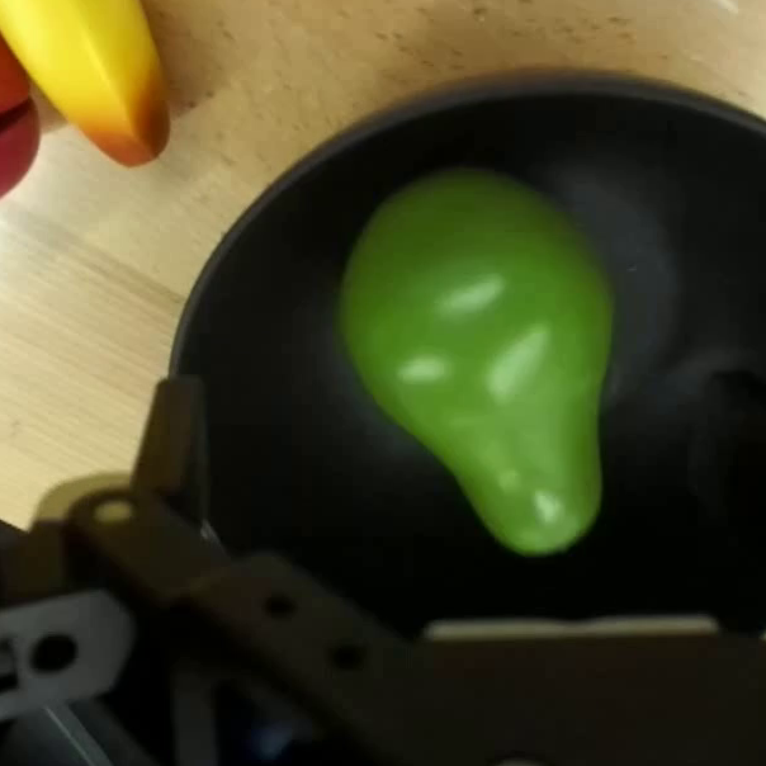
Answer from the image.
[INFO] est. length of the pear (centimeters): 8.2
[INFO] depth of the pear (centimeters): 20.1
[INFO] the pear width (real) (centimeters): 5.8
